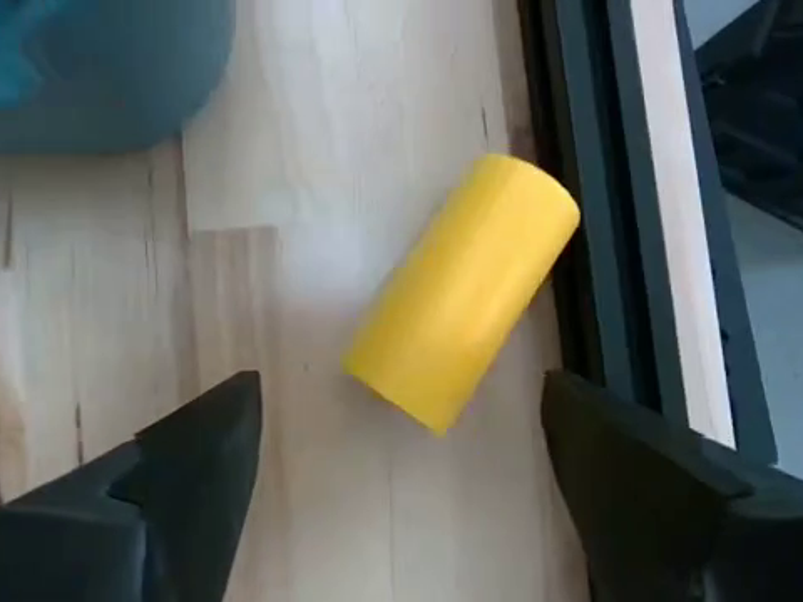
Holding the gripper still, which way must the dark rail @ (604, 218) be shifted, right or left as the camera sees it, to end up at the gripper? Left
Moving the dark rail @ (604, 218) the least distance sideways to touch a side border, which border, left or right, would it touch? Right
